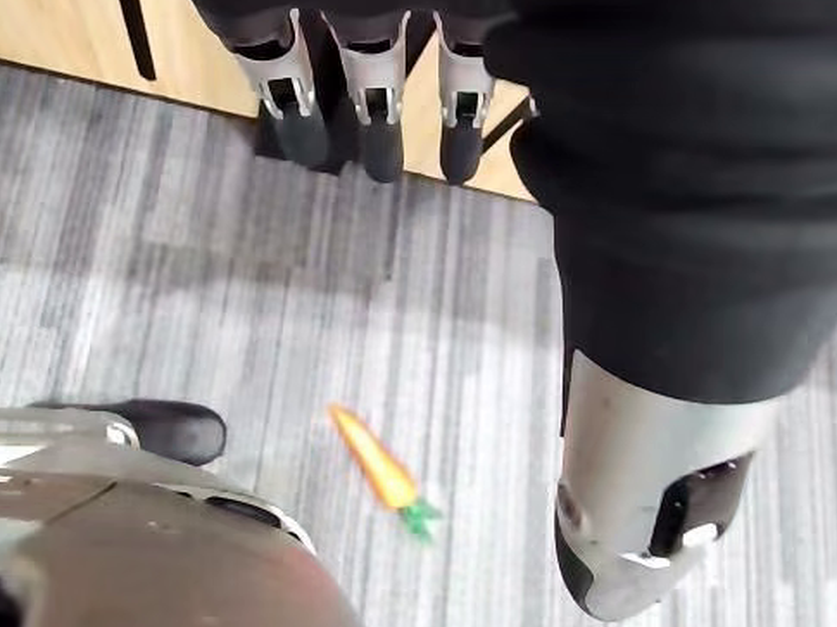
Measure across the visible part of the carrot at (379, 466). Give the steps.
True size ≈ 20.1 cm
Edge pixels: (333, 405), (430, 534)
Size in the image = √((430 - 333)² + (534 - 405)²) = 161 px
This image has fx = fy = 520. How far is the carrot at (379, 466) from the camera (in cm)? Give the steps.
Depth = focal length · true size / size in the image = 520 · 20.1 / 161 = 64.9 cm
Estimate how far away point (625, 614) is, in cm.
10.7
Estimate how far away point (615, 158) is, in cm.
6.4
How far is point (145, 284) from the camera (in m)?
0.58
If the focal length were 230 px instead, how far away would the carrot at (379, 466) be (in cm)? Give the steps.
Depth = focal length · true size / size in the image = 230 · 20.1 / 161 = 28.7 cm
